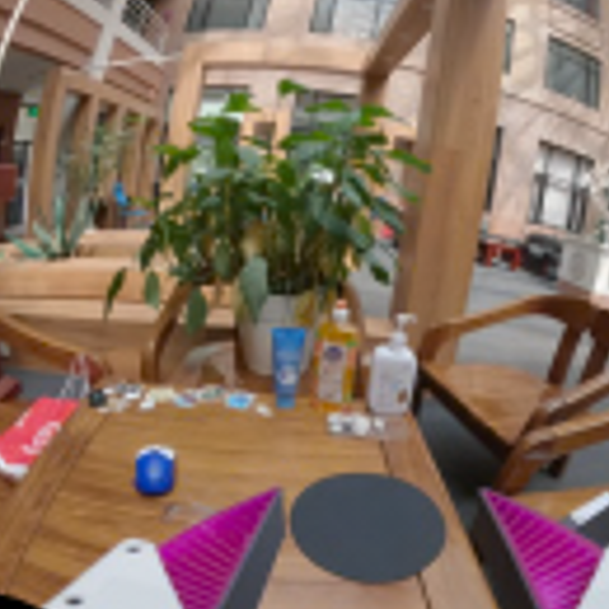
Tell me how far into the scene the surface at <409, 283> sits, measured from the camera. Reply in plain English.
The depth of the surface at <409, 283> is 1.85 metres.
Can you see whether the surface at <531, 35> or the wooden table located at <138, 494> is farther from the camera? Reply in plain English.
Of the surface at <531, 35> and the wooden table located at <138, 494>, the more remote from the camera is the surface at <531, 35>.
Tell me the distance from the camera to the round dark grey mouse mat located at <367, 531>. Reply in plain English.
Judging by eye, the round dark grey mouse mat located at <367, 531> is 0.47 metres from the camera.
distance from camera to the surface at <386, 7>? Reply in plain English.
The distance between the lens and the surface at <386, 7> is 6.25 metres.
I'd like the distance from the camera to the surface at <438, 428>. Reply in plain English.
Judging by eye, the surface at <438, 428> is 1.79 metres from the camera.
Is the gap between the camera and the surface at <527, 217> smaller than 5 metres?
no
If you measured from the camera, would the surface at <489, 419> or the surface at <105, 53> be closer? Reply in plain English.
In the depth comparison of the surface at <489, 419> and the surface at <105, 53>, the closer one is the surface at <489, 419>.
